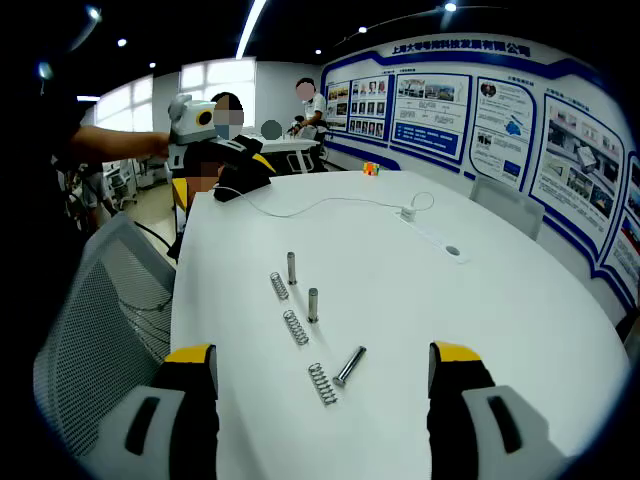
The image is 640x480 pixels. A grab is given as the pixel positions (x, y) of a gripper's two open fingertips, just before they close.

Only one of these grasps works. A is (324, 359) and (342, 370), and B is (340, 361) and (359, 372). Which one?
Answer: B

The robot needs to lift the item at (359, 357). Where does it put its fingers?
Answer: [[339, 359], [361, 372]]

